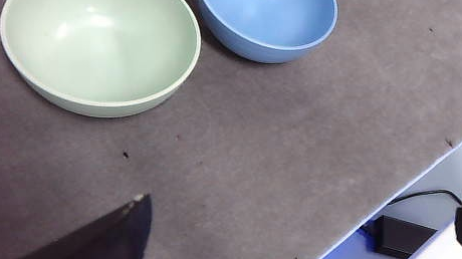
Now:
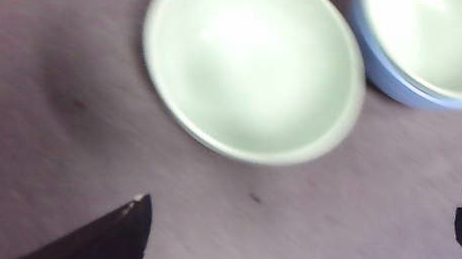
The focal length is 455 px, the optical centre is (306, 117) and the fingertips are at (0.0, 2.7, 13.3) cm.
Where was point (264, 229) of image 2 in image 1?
[136, 177]
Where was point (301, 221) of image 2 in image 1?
[171, 167]
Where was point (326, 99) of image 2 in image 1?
[178, 60]
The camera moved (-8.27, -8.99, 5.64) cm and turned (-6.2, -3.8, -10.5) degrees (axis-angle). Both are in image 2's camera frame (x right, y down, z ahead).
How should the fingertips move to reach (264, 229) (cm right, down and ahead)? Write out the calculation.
Match in image 1: (136, 177)
Lens distortion: small
Corrected for the turn = (136, 177) rotated by (6.2, 3.8, 10.5) degrees = (167, 99)
Disparity in y = 99 - 229 = -130 px
Pixels from centre = 99 - 117 = -18 px
Depth = (focal length · move down - pixels from centre · move ahead) / disparity = (455 · (-8.99) - (-18) · 5.64) / (-130) = (-4090.45 - (-101.52)) / (-130) = -3988.93 / (-130) = 30.7 cm
Right of the camera = (x - centre x) · depth / focal length = (264 - 306) · 30.7 / 455 = -2.8 cm
Down from the camera = (y - centre y) · depth / focal length = (229 - 117) · 30.7 / 455 = 7.6 cm
Offset = (right, down, depth) - fingertips = (-2.8, 7.6, 30.7) - (0.0, 2.7, 13.3) = (-2.8, 4.9, 17.4) cm
Between the fingers? no
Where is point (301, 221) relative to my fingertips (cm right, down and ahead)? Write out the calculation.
Match in image 1: (171, 167)
Lens distortion: small
Corrected for the turn = (171, 167) rotated by (6.2, 3.8, 10.5) degrees = (201, 95)
Disparity in y = 95 - 221 = -126 px
Pixels from centre = 95 - 117 = -22 px
Depth = (focal length · move down - pixels from centre · move ahead) / disparity = (455 · (-8.99) - (-22) · 5.64) / (-126) = (-4090.45 - (-124.08)) / (-126) = -3966.37 / (-126) = 31.5 cm
Right of the camera = (x - centre x) · depth / focal length = (301 - 306) · 31.5 / 455 = -0.3 cm
Down from the camera = (y - centre y) · depth / focal length = (221 - 117) · 31.5 / 455 = 7.2 cm
Offset = (right, down, depth) - fingertips = (-0.3, 7.2, 31.5) - (0.0, 2.7, 13.3) = (-0.3, 4.5, 18.2) cm
Between the fingers? no
